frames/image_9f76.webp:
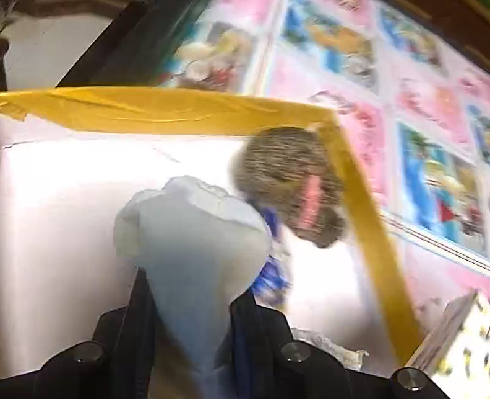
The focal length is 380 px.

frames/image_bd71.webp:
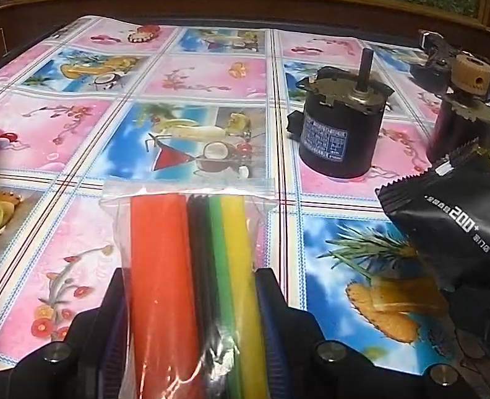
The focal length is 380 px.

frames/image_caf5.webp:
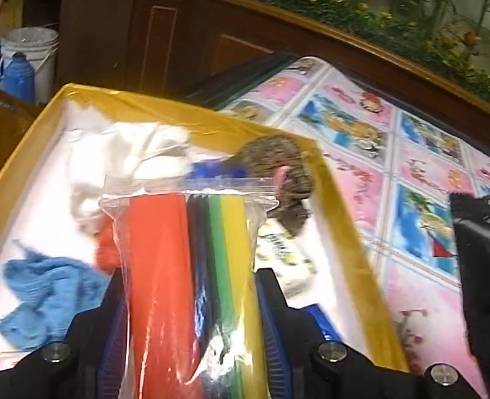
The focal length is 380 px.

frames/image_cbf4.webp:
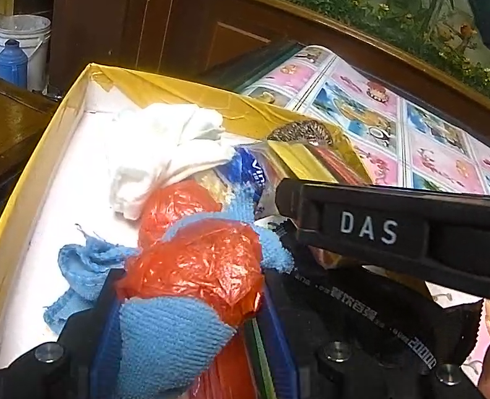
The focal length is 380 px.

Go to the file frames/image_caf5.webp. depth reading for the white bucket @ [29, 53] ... 147.0 centimeters
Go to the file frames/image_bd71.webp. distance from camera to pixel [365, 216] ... 24.5 centimeters
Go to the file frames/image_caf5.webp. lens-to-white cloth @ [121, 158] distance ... 22.7 centimeters
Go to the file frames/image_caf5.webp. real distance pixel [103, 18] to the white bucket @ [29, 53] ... 42.8 centimeters
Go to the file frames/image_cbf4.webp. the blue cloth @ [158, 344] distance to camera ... 9.5 centimeters
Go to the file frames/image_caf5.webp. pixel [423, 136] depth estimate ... 60.6 centimeters
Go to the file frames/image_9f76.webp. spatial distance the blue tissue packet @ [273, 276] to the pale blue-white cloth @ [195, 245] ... 10.8 centimeters
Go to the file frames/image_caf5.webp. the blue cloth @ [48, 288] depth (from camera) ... 15.4 centimeters
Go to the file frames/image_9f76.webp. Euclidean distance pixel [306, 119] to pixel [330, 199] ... 6.7 centimeters
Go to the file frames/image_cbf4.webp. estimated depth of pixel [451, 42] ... 120.5 centimeters
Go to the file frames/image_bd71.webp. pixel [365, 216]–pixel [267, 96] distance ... 18.5 centimeters
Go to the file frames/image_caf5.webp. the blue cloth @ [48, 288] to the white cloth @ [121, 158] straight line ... 10.0 centimeters
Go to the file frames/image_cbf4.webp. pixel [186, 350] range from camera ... 9.6 centimeters
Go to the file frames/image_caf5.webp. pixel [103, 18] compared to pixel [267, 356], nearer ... Pixel [267, 356]
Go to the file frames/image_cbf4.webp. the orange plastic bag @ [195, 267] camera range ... 10.5 centimeters
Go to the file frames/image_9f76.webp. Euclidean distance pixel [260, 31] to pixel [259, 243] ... 29.9 centimeters
